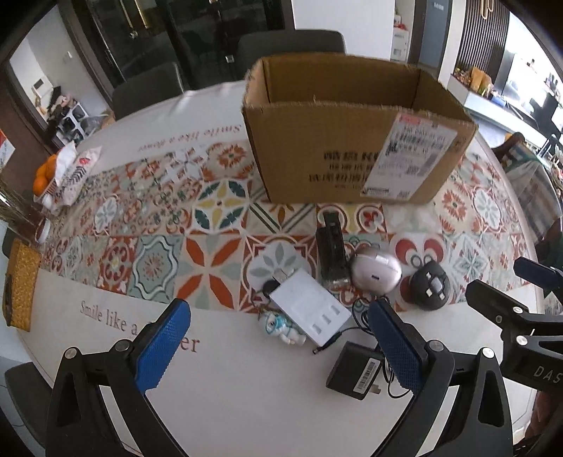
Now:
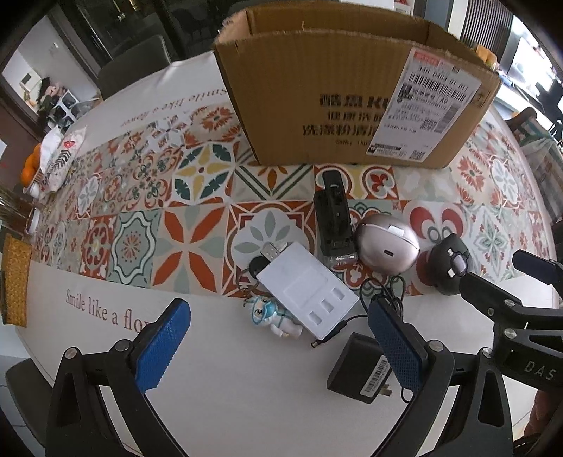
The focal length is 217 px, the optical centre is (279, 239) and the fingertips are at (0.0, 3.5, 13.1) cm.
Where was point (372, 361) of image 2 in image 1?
[363, 364]
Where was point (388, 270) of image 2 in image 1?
[376, 291]
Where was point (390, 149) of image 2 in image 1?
[380, 191]
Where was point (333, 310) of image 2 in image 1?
[331, 323]
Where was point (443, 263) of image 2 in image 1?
[422, 285]
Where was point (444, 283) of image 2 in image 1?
[424, 301]
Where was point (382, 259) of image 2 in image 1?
[370, 283]
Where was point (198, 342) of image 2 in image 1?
[216, 350]
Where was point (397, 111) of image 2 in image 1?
[385, 162]
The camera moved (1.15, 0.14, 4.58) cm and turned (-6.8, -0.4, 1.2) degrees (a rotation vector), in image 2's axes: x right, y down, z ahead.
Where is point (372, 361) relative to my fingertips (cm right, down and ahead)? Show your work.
Match in image 1: (363, 364)
Lens distortion: too large to triangulate
Depth ≈ 13.3 cm
Right of the camera ≈ 7.0 cm
Down from the camera ≈ 9.2 cm
From the fingertips = (right, down, depth) - fingertips = (7.0, 9.2, 13.3) - (0.0, 3.5, 13.1) = (7.0, 5.7, 0.2) cm
Between the fingers? no
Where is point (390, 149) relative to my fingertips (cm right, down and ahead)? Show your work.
Match in image 1: (380, 191)
Lens distortion: too large to triangulate
Depth ≈ 18.0 cm
Right of the camera ≈ 10.9 cm
Down from the camera ≈ -8.9 cm
From the fingertips = (right, down, depth) - fingertips = (10.9, -8.9, 18.0) - (0.0, 3.5, 13.1) = (10.9, -12.4, 4.9) cm
Between the fingers? no
